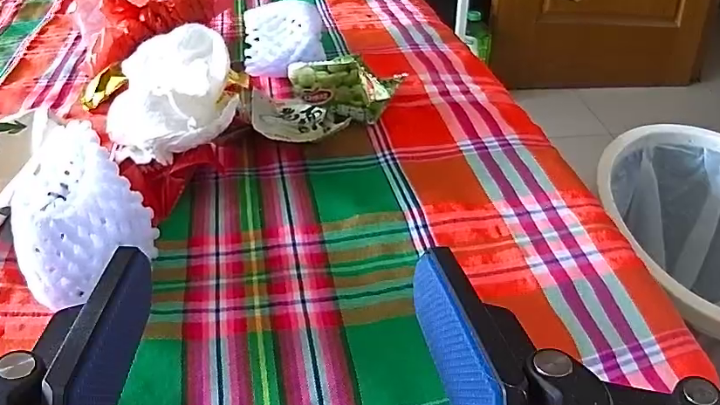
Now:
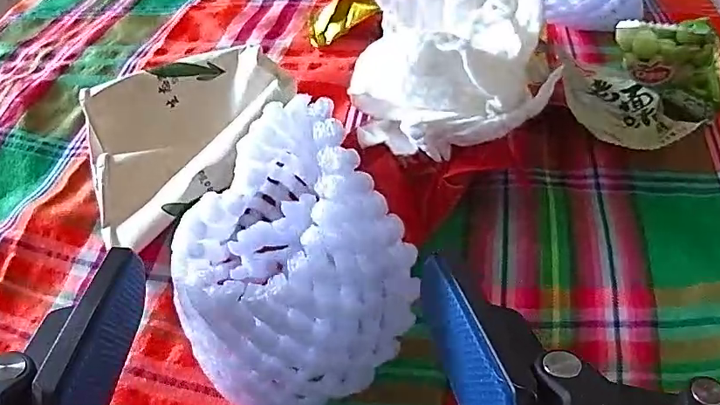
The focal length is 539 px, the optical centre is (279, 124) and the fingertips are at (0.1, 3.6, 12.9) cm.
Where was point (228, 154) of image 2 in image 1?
[33, 174]
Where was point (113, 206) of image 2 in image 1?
out of view
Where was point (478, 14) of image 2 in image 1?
[186, 71]
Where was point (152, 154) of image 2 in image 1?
out of view
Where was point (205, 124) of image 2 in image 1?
[16, 161]
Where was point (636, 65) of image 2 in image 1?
[302, 91]
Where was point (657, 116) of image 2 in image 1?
[324, 123]
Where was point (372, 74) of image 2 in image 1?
[117, 116]
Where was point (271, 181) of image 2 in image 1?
[62, 185]
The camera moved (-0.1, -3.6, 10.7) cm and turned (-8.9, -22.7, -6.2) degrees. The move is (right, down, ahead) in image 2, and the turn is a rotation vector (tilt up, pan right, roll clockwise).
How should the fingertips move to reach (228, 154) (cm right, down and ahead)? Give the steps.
Match in image 1: (33, 174)
Lens distortion: large, but it has little effect on this depth
Without the rotation = (33, 174) rotated by (8.9, 22.7, 6.2) degrees = (263, 75)
Shift in y = 75 - 154 = -79 px
Pixels from centre = 75 - 124 = -49 px
Depth = (focal length · move down - pixels from centre · move ahead) / shift = (539 · (-3.6) - (-49) · 10.7) / (-79) = (-1940.4 - (-524.3)) / (-79) = -1416.1 / (-79) = 17.9 cm
Right of the camera = (x - centre x) · depth / focal length = (228 - 279) · 17.9 / 539 = -1.7 cm
Down from the camera = (y - centre y) · depth / focal length = (154 - 124) · 17.9 / 539 = 1.0 cm
From the fingertips = (right, down, depth) - fingertips = (-1.7, 1.0, 17.9) - (0.1, 3.6, 12.9) = (-1.8, -2.6, 5.0) cm
Between the fingers? no
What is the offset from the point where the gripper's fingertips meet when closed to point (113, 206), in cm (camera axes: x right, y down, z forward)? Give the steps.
Match in image 1: out of view, so can't triangulate
Depth ≈ 18.7 cm
Right of the camera ≈ -6.0 cm
Down from the camera ≈ 3.0 cm
From the fingertips = (right, down, depth) - fingertips = (-6.0, 3.0, 18.7) - (0.1, 3.6, 12.9) = (-6.1, -0.6, 5.8) cm
Between the fingers? no
